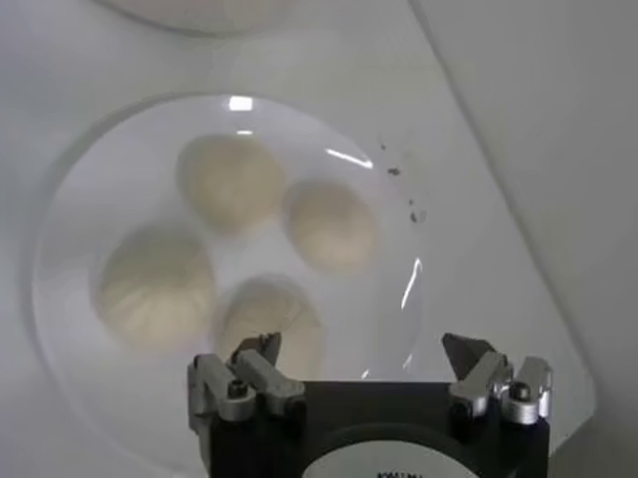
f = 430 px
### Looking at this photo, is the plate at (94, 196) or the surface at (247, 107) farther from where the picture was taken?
The surface at (247, 107).

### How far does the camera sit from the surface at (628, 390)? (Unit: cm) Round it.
Approximately 47 cm.

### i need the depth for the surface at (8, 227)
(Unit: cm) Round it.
Approximately 32 cm.

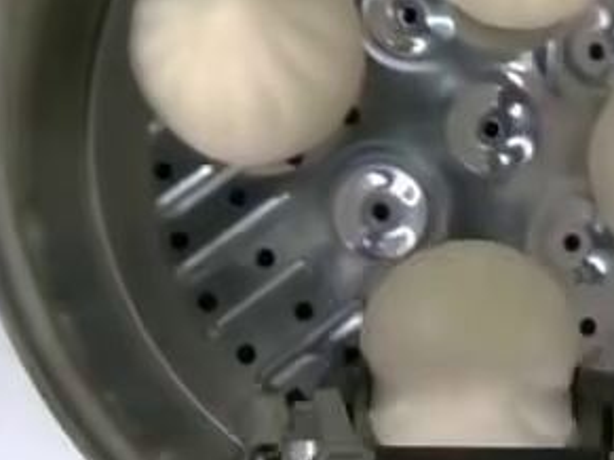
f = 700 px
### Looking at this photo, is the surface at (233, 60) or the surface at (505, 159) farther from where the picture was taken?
The surface at (505, 159).

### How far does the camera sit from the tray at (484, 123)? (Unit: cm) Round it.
Approximately 25 cm.

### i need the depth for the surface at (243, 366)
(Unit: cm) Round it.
Approximately 25 cm.

